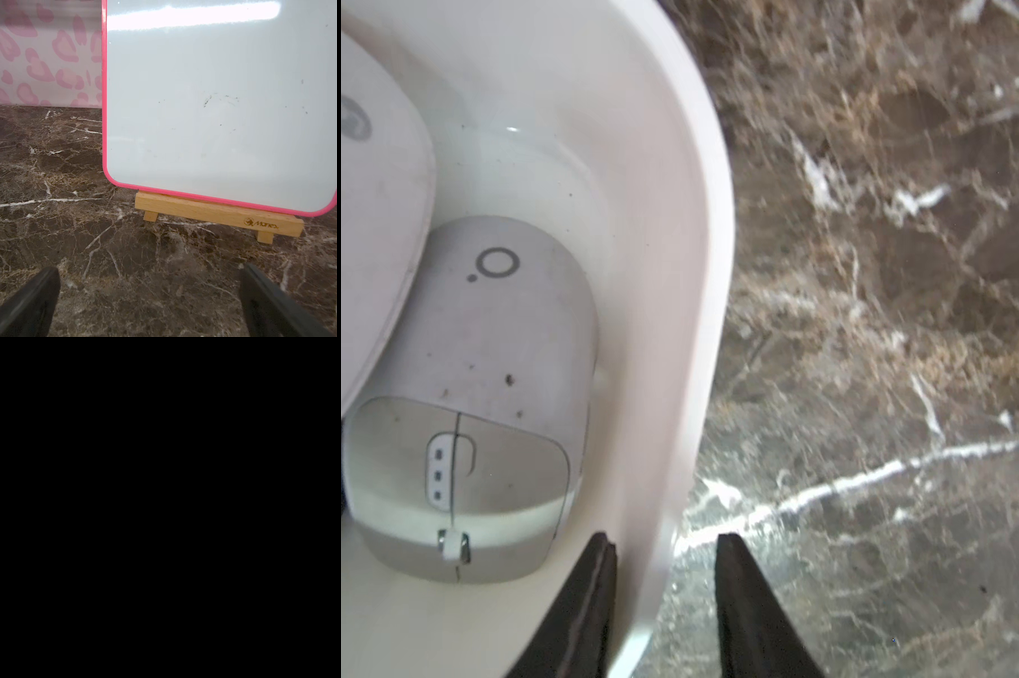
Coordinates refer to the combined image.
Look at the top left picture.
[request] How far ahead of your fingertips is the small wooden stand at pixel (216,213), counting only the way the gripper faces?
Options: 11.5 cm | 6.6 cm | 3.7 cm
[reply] 11.5 cm
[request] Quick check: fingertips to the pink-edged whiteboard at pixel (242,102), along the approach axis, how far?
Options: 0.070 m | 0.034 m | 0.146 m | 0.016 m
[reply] 0.146 m
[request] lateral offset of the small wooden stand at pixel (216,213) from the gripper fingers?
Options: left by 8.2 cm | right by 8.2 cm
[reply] right by 8.2 cm
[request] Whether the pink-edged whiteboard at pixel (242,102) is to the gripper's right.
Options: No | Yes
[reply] Yes
